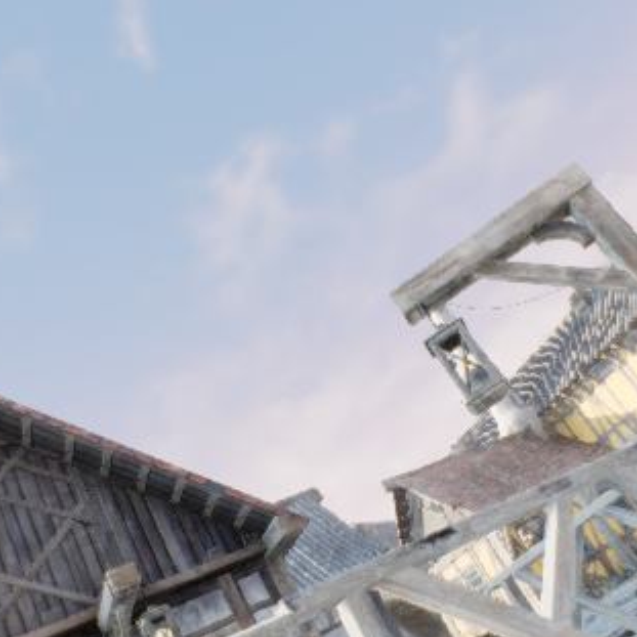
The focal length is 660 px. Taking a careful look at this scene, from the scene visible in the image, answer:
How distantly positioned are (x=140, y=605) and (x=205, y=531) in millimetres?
1159

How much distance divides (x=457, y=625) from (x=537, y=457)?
19.5 ft

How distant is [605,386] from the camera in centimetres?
2031

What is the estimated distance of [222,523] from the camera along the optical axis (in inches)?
320

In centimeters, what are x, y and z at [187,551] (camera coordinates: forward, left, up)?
(773, 158, -287)

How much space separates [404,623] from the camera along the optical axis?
887 inches

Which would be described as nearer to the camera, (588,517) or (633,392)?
(588,517)

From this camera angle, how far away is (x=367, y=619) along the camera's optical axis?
6.30 feet

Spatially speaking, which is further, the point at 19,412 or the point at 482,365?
the point at 19,412

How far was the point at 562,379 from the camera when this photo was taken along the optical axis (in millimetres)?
21427

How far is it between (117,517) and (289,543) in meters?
2.12

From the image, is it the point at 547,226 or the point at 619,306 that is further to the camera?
the point at 619,306

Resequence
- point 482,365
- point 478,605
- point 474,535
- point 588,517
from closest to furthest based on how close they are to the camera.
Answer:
point 478,605 < point 474,535 < point 482,365 < point 588,517

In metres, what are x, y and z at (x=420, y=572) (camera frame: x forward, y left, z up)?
(2.09, -0.35, -0.87)

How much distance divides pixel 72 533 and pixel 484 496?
13028mm

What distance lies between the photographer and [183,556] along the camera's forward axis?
7683mm

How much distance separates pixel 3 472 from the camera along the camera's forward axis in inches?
305

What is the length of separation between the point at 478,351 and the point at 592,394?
18642 mm

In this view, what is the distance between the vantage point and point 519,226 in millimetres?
4431

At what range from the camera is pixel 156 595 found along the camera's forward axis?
7.29 meters

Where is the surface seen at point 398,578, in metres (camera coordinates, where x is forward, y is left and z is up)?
(2.05, -0.27, -0.87)

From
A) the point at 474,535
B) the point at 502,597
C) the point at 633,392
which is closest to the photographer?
the point at 474,535

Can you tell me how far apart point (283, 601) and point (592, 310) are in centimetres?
2249
